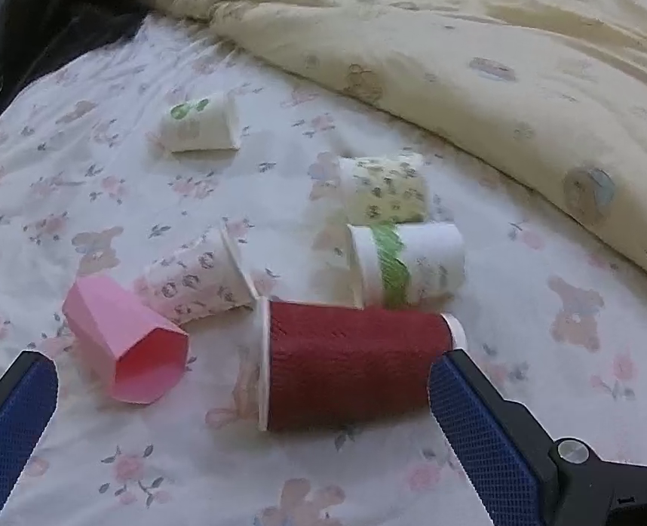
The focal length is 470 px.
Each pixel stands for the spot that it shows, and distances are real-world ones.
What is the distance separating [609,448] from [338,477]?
0.623ft

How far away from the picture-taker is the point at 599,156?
354 mm

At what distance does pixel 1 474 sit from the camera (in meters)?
0.073

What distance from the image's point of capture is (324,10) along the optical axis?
1.888 ft

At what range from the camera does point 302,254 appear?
0.405m

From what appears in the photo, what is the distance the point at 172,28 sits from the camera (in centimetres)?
79.7

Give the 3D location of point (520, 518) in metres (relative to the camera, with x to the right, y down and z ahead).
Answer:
(0.039, 0.048, 0.072)

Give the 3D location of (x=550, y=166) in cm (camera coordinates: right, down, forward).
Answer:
(20.8, -8.1, 37.8)

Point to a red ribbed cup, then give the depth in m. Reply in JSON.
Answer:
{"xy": [352, 364], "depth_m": 0.263}

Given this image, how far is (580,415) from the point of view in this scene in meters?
0.281

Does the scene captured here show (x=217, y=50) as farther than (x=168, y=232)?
Yes

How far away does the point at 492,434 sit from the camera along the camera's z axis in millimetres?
87

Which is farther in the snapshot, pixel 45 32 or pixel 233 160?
pixel 45 32

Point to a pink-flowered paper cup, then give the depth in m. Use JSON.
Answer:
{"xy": [197, 281], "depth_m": 0.323}

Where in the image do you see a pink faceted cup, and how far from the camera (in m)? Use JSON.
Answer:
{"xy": [130, 346], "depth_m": 0.273}

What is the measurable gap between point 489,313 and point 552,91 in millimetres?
252

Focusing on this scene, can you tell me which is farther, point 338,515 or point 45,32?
point 45,32

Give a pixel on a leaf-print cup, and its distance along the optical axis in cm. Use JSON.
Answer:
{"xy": [386, 187], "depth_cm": 37.4}

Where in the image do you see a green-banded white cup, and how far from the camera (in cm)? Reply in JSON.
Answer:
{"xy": [409, 266], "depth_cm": 32.1}

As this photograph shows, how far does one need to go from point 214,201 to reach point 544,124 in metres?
0.333

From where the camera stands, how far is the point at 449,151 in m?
0.473

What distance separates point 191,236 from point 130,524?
263 mm
